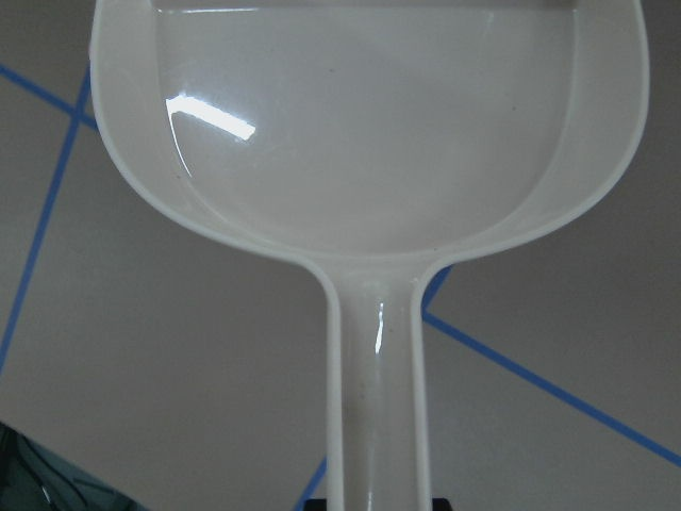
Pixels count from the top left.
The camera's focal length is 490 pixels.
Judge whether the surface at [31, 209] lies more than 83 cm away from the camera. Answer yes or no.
No.
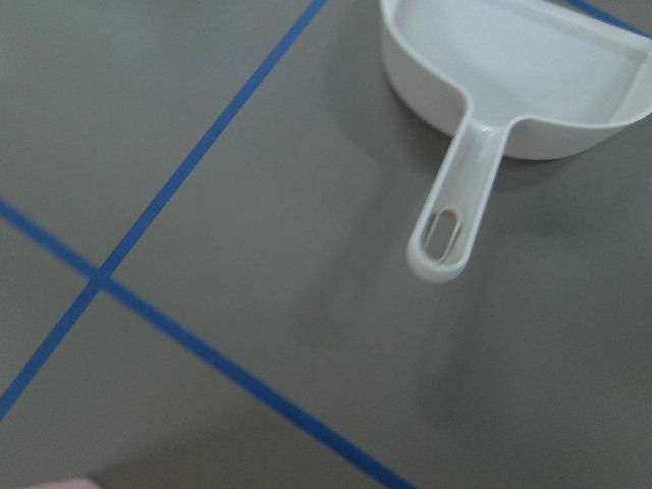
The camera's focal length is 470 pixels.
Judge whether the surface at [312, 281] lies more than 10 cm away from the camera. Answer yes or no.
Yes.
